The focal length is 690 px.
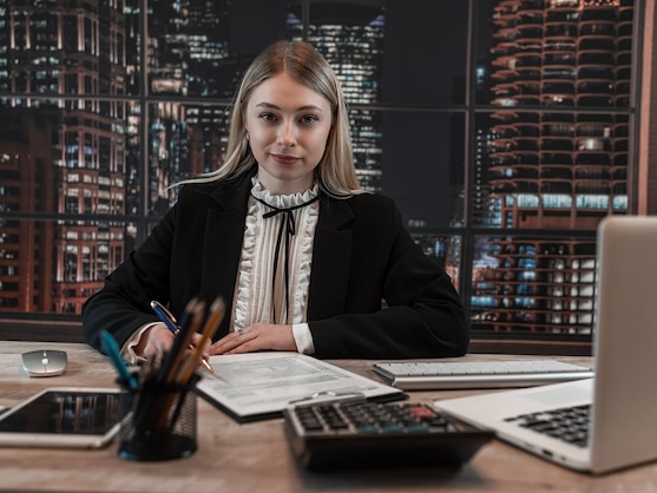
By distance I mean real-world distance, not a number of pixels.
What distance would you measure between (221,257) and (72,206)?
2857mm

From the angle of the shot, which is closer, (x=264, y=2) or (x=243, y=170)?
(x=243, y=170)

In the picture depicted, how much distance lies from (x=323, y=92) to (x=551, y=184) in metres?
2.82

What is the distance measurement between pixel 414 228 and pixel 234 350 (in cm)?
296

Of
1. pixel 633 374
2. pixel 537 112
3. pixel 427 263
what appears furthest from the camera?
pixel 537 112

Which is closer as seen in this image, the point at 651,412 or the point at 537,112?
the point at 651,412

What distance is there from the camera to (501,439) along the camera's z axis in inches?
28.6

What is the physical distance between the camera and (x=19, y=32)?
163 inches

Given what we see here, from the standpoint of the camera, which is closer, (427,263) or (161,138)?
(427,263)

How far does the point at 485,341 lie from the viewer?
160 inches

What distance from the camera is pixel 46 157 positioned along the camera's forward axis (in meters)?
4.16

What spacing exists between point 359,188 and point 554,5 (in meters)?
2.87

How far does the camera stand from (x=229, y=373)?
101 centimetres

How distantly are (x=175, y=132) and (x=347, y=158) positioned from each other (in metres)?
2.59

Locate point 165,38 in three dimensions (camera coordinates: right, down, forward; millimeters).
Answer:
(-959, -1227, 4103)

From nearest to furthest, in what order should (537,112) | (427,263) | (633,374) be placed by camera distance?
(633,374), (427,263), (537,112)

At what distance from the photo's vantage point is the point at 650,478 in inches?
25.1

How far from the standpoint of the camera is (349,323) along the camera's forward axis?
52.5 inches

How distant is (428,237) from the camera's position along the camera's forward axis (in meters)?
4.09

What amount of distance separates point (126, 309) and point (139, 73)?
300cm

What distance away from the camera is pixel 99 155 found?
13.6 feet

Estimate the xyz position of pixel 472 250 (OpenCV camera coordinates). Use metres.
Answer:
(0.85, 0.02, 4.08)

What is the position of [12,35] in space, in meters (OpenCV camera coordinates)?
(-1.88, -1.25, 4.14)
